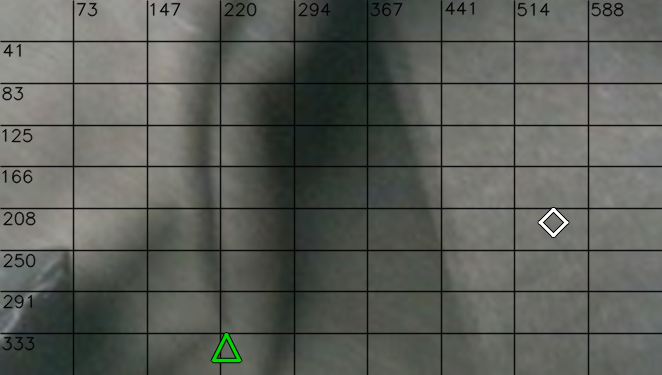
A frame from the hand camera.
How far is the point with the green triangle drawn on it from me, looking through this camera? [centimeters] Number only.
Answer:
10.3
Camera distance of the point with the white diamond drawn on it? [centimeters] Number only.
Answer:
8.2
